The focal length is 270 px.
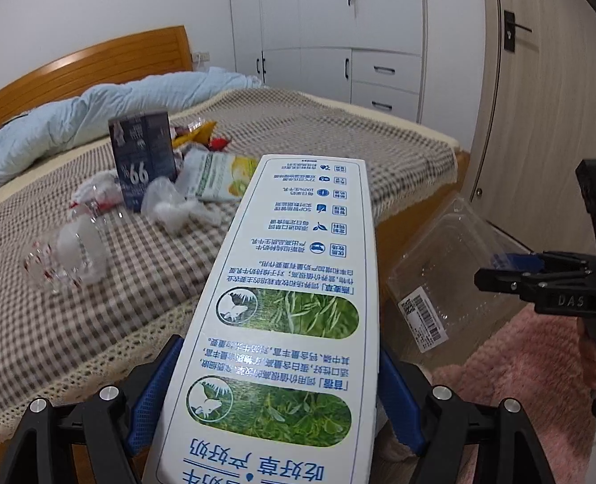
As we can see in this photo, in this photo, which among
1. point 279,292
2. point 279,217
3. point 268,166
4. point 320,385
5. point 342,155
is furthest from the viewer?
point 342,155

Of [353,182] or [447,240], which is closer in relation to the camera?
[353,182]

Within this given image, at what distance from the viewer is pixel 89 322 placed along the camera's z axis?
19.3 cm

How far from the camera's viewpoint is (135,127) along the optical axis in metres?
0.27

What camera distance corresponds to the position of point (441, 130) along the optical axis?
1.10m

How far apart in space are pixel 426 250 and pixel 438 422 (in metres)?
0.20

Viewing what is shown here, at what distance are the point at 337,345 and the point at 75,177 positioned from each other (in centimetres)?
68.1

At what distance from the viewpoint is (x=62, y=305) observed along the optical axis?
195 mm

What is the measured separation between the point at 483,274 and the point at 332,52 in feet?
5.30

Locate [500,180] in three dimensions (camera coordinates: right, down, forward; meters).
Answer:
(0.935, -0.300, 0.985)

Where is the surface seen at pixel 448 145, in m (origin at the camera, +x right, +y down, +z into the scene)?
(0.384, -0.250, 0.590)

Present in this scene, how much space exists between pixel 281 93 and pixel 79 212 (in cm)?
87.1

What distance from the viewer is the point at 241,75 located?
3.467 feet

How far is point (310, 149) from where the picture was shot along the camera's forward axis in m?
0.51

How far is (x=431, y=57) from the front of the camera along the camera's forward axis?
0.95 m

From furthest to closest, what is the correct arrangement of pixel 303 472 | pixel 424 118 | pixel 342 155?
pixel 424 118 → pixel 342 155 → pixel 303 472

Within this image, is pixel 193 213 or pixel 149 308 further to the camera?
pixel 193 213

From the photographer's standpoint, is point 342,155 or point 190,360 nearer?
point 190,360

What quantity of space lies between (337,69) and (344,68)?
0.06 meters

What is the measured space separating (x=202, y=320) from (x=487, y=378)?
401 millimetres

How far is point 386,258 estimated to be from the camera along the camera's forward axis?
523mm

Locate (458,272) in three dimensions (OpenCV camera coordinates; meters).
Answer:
(0.138, 0.023, 0.205)

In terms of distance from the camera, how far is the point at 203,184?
0.35 m
